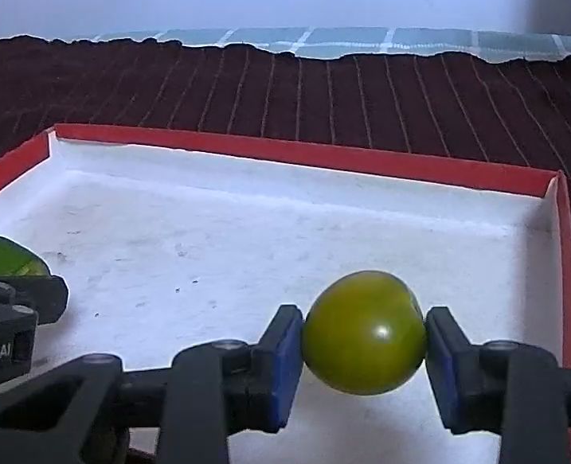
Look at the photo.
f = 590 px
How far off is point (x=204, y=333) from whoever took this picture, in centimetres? 25.6 centimetres.
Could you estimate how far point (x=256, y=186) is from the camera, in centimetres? 33.6 centimetres.
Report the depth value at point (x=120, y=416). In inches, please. 3.5 inches.
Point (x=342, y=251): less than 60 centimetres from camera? Yes.
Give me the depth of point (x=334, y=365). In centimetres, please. 13.1 centimetres.
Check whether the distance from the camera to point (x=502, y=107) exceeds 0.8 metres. No.
